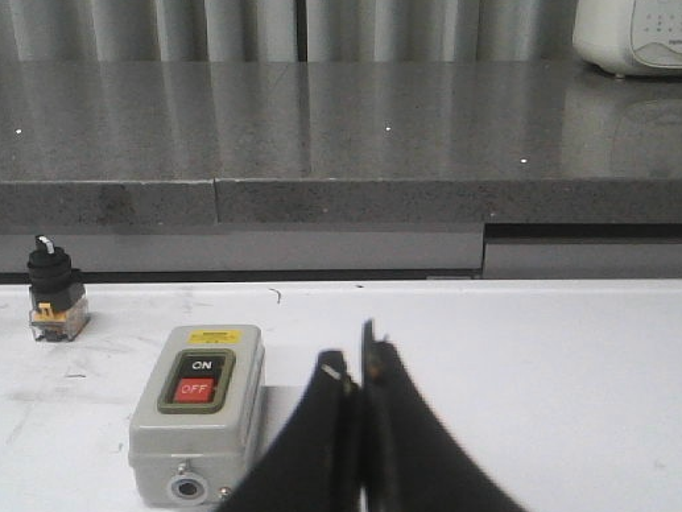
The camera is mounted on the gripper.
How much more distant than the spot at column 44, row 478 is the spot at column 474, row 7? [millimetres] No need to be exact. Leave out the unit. 690
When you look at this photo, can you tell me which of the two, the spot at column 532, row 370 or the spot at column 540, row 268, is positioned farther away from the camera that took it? spot at column 540, row 268
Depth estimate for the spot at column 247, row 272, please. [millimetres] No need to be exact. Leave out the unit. 572
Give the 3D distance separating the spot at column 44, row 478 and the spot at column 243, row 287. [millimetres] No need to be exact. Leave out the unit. 227
